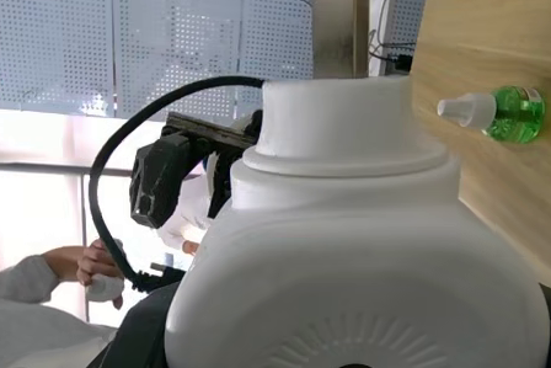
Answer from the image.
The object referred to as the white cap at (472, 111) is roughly 4.5 centimeters long.
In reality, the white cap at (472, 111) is 2.5 centimeters wide.
